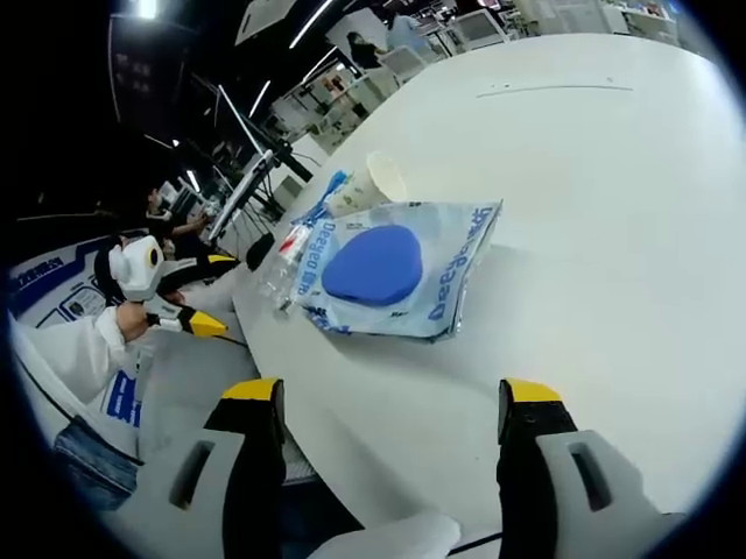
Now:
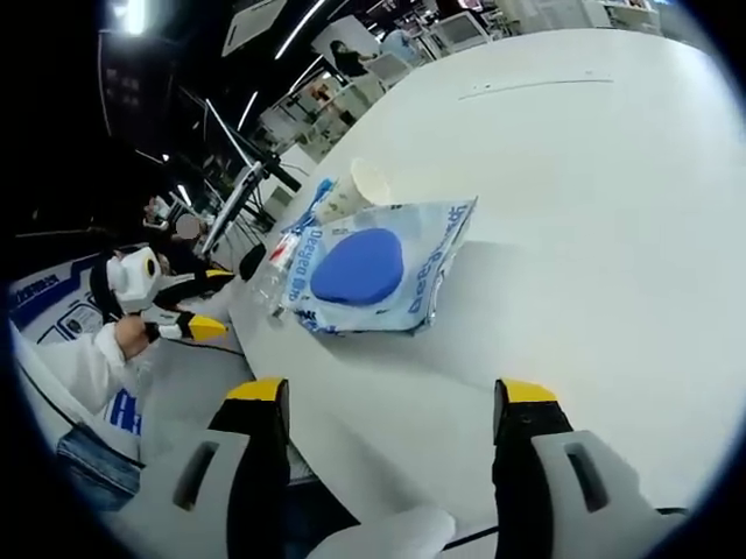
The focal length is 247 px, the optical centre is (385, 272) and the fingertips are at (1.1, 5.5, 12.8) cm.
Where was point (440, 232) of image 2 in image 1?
[462, 234]
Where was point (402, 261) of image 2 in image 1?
[421, 262]
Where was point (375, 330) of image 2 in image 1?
[392, 334]
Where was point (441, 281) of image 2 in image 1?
[466, 289]
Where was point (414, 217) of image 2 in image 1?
[433, 216]
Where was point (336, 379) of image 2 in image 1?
[343, 379]
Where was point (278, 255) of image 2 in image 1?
[287, 247]
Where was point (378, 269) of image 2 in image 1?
[395, 269]
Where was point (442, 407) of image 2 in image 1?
[453, 414]
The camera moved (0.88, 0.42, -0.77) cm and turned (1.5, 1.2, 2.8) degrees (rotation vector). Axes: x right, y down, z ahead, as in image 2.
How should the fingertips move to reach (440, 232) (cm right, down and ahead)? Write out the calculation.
Same point in image 1: (462, 234)
Lens distortion: too large to triangulate
Estimated depth ~ 17.2 cm
Right of the camera = (x - centre x) * depth / focal length = (440 - 385) * 17.2 / 247 = 3.8 cm
Down from the camera = (y - centre y) * depth / focal length = (232 - 272) * 17.2 / 247 = -2.8 cm
From the fingertips = (right, down, depth) - fingertips = (3.8, -2.8, 17.2) - (1.1, 5.5, 12.8) = (2.7, -8.3, 4.4) cm
Between the fingers? no
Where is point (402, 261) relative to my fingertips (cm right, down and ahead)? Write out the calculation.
Same point in image 1: (421, 262)
Lens distortion: small
With the camera's turn undone = (421, 262) rotated by (-1.5, -1.2, -2.8) degrees = (415, 267)
Shift in x = 415 - 402 = 13 px
Pixels from centre = 415 - 385 = 30 px
Depth = (focal length * move right - pixels from centre * move ahead) / shift = (247 * 0.88 - 30 * (-0.77)) / 13 = (217.36 - (-23.1)) / 13 = 240.46 / 13 = 18.5 cm
Right of the camera = (x - centre x) * depth / focal length = (402 - 385) * 18.5 / 247 = 1.3 cm
Down from the camera = (y - centre y) * depth / focal length = (261 - 272) * 18.5 / 247 = -0.8 cm
From the fingertips = (right, down, depth) - fingertips = (1.3, -0.8, 18.5) - (1.1, 5.5, 12.8) = (0.2, -6.3, 5.7) cm
Between the fingers? no
